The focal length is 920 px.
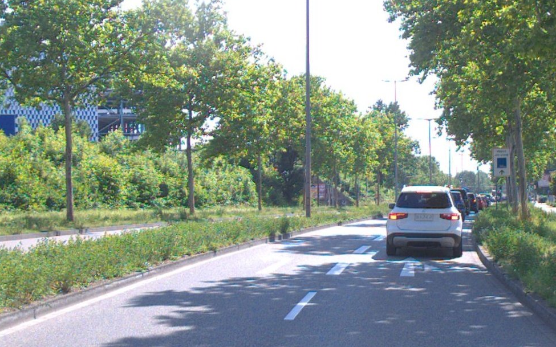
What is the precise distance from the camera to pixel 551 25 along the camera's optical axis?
1984 centimetres

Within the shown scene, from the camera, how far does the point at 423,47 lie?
3228 centimetres

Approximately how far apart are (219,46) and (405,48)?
2107 centimetres

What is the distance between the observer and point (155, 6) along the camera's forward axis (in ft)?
126

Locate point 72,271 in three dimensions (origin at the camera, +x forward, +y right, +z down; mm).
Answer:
(12639, -2758, 1266)

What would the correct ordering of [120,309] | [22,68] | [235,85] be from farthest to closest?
[235,85], [22,68], [120,309]

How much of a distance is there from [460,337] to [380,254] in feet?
43.2

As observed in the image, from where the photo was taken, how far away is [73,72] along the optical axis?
127 feet

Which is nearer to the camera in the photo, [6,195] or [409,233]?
[409,233]

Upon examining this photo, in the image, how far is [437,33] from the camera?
34614 millimetres

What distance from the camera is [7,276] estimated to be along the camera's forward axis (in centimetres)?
1119

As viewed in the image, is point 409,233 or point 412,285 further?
point 409,233

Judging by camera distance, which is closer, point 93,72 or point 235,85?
point 93,72

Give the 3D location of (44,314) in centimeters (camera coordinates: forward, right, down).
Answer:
(1125, -279, 162)

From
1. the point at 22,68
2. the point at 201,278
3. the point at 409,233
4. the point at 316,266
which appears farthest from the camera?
the point at 22,68

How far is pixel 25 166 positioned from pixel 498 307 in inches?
2009

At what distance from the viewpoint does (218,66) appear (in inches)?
1986

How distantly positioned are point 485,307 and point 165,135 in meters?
38.6

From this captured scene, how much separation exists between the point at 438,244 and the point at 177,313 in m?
10.4

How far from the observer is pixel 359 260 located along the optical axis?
2081cm

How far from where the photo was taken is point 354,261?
2029 centimetres

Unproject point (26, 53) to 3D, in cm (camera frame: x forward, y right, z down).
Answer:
(3286, -871, -395)

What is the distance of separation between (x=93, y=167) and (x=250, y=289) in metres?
56.6
